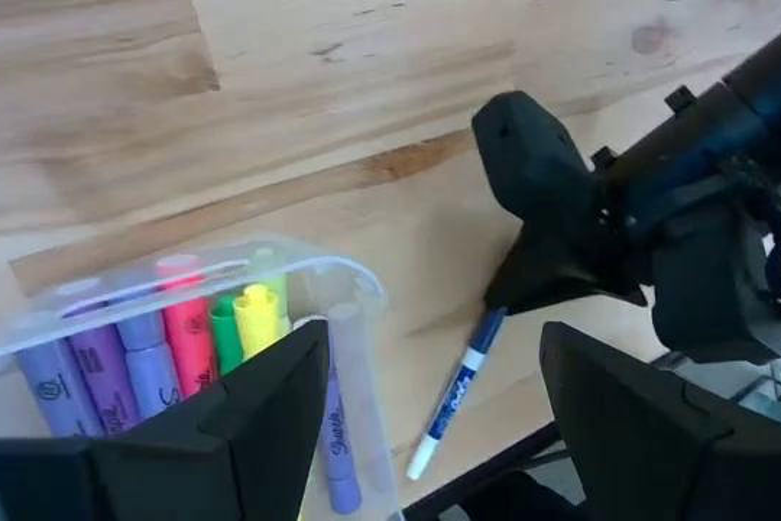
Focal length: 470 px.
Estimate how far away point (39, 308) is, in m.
0.186
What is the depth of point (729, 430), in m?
0.061
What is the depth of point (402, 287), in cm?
26.5
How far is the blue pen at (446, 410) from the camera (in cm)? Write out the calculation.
Actual size ≈ 12.8 cm
Endpoints: (412, 479), (497, 308)
Size in the image = √((497 - 412)² + (479 - 308)²) = 191 px
Depth = focal length × actual size / size in the image = 470 × 12.8 / 191 = 31.5 cm
